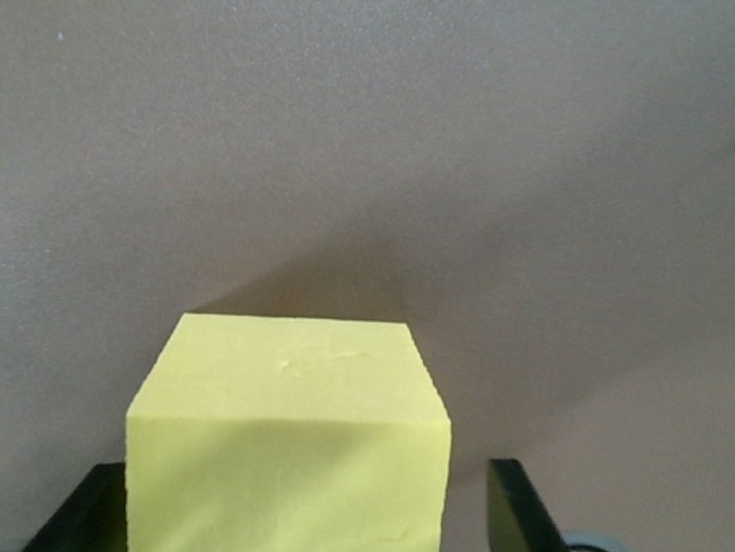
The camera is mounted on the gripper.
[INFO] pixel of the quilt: No quilt visible
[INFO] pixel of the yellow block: x=289, y=490
